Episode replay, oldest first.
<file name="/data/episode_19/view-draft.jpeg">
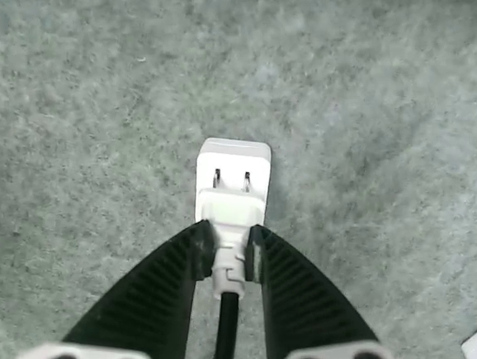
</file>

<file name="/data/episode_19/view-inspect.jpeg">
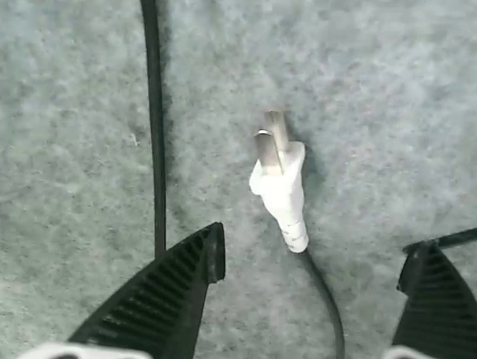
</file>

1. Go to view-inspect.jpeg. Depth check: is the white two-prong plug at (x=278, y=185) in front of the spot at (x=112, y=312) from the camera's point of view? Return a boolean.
false
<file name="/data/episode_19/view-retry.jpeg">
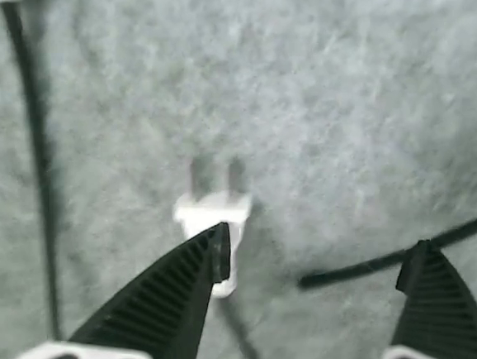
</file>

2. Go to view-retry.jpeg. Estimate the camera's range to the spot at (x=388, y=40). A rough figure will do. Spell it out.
ten centimetres
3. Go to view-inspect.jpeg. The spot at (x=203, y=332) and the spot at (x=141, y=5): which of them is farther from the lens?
the spot at (x=203, y=332)
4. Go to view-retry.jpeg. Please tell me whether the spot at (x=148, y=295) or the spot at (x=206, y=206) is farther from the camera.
the spot at (x=206, y=206)
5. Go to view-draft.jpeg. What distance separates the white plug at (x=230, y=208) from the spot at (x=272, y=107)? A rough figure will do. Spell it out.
five centimetres
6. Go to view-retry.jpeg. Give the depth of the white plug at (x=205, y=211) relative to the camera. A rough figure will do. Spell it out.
twelve centimetres
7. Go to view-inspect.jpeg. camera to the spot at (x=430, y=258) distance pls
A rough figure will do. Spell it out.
eleven centimetres
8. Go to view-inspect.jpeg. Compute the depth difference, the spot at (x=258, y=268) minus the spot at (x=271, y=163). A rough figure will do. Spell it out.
three centimetres
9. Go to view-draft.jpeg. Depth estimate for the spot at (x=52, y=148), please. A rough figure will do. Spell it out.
seventeen centimetres
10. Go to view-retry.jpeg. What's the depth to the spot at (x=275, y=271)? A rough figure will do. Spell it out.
fourteen centimetres
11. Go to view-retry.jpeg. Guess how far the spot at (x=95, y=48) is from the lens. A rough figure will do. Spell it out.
eleven centimetres
